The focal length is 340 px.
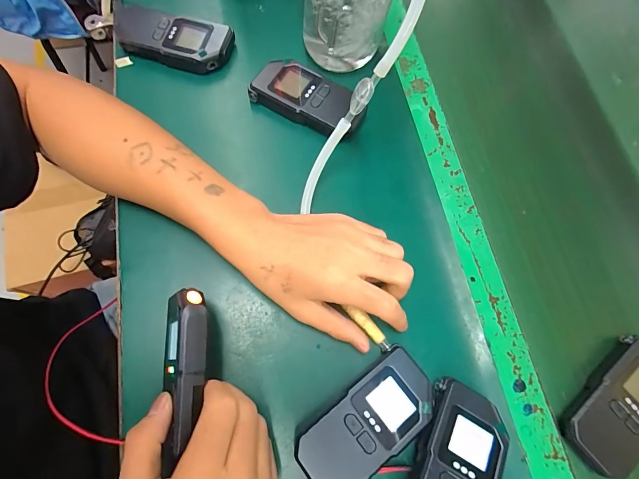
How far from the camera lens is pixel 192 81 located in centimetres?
37.8

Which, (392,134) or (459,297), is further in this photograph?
(392,134)

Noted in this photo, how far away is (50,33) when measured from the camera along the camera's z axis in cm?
70.4

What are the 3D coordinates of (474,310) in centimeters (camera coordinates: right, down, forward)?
(14.1, 6.5, 31.7)

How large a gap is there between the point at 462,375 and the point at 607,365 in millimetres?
133

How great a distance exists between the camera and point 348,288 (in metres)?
0.250

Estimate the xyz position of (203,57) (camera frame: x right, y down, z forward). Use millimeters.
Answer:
(-124, -193, 366)

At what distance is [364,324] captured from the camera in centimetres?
29.3

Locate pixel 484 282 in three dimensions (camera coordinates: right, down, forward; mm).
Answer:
(156, 41, 331)

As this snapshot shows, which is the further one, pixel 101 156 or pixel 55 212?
pixel 55 212

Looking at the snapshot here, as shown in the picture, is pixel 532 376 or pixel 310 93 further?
pixel 310 93

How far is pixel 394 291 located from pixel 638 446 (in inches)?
9.04

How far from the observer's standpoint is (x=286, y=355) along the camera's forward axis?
0.290 meters

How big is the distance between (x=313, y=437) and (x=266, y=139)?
0.277 metres

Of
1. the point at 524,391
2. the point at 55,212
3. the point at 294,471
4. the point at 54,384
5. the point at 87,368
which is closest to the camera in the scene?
the point at 294,471

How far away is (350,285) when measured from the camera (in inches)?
9.79

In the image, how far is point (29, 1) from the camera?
63.3 cm

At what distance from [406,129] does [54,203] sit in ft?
2.470

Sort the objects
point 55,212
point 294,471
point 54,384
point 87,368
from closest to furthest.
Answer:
point 294,471 < point 54,384 < point 87,368 < point 55,212

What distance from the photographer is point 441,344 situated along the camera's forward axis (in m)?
0.304

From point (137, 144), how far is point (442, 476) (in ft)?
1.132

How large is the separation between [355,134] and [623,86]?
0.349 m

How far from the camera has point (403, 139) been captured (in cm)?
37.1
